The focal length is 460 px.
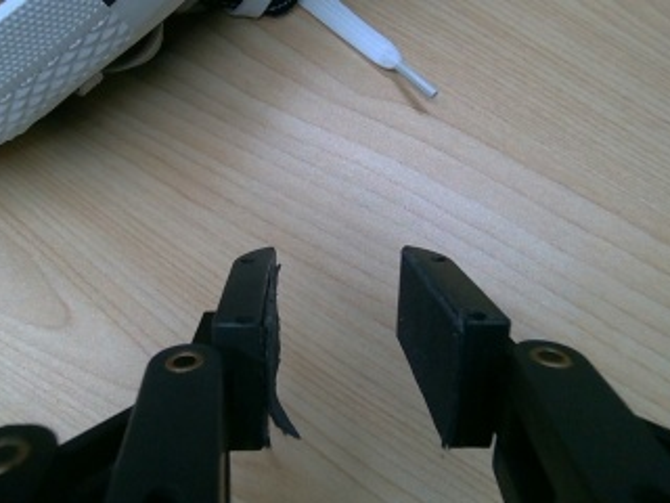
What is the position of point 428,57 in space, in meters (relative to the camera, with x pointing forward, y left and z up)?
(0.177, -0.035, 0.074)

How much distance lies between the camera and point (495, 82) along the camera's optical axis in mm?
177

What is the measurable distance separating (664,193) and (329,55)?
5.19 inches

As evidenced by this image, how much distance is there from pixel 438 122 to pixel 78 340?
14.5 cm

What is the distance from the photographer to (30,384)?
134 millimetres

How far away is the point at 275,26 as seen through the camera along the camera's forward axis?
17.3cm

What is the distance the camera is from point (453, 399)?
77 mm

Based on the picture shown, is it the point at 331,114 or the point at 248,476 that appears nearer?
the point at 248,476

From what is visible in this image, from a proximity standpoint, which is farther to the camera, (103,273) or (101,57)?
(103,273)

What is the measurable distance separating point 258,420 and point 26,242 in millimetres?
119

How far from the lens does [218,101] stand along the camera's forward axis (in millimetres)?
163

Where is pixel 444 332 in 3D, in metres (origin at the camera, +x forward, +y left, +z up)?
(0.079, -0.019, -0.014)

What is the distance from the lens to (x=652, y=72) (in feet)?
0.606

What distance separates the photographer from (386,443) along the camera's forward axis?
0.465ft

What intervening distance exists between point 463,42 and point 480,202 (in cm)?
6.5

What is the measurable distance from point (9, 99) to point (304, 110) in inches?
3.63

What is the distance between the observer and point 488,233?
0.162 metres

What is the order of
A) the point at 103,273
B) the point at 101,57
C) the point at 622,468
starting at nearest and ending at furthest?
the point at 622,468 < the point at 101,57 < the point at 103,273

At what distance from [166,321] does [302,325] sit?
0.044 meters

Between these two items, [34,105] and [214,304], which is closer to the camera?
[34,105]

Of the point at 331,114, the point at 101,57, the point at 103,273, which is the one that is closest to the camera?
the point at 101,57

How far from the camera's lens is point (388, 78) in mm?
173

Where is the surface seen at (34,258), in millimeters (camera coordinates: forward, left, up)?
(144, 100, -2)
